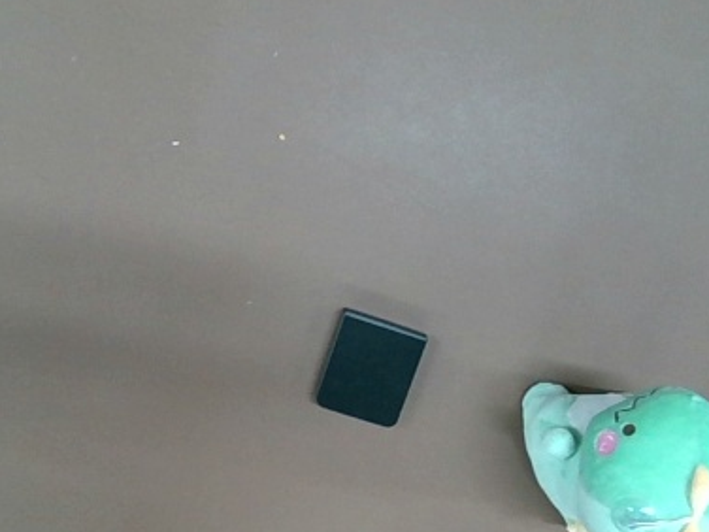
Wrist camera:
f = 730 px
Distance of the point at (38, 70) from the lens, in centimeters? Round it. Looks like 57cm.
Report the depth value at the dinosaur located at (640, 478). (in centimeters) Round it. It's 45cm away.
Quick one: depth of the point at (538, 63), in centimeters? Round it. Looks like 58cm.
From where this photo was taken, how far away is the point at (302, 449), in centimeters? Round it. 61cm, roughly.
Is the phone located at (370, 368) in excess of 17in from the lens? Yes
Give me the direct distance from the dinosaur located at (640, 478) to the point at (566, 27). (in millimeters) Straight line: 341mm.
